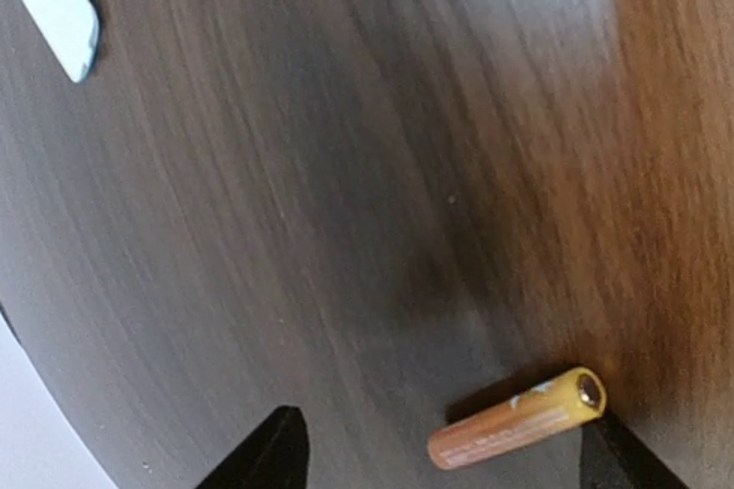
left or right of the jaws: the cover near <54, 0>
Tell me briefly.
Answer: My answer: left.
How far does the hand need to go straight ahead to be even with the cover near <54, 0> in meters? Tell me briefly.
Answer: About 0.065 m, forward only.
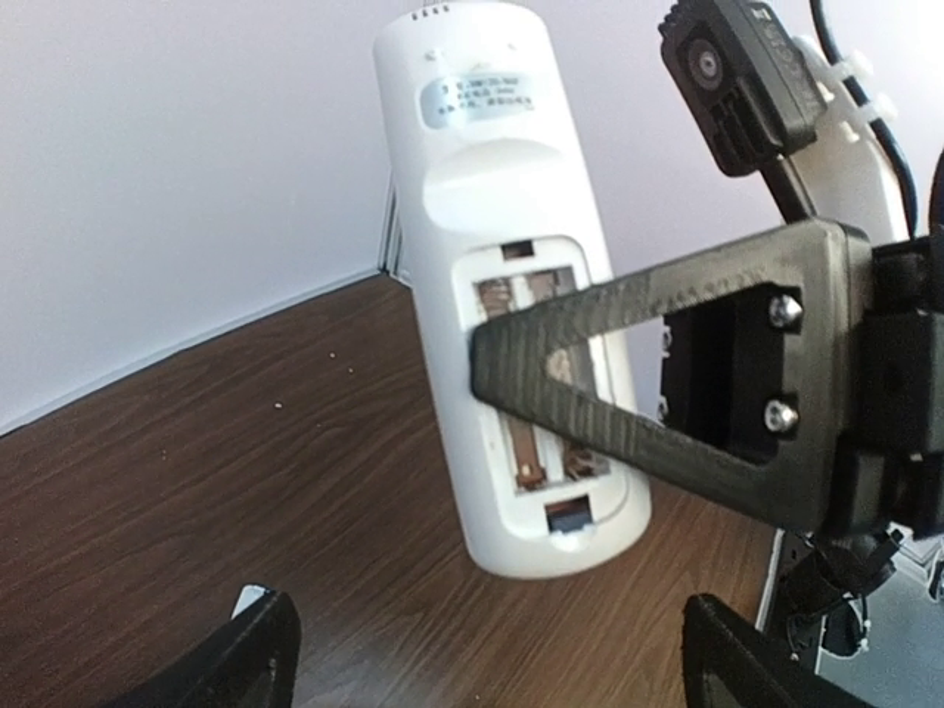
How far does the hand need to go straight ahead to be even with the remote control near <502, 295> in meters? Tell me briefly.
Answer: About 0.038 m, forward only.
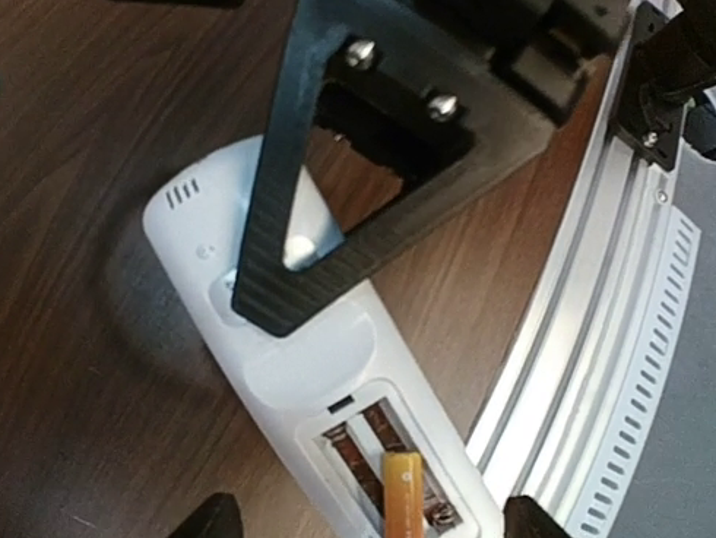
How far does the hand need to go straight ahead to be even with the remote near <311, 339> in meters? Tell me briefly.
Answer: About 0.034 m, forward only.
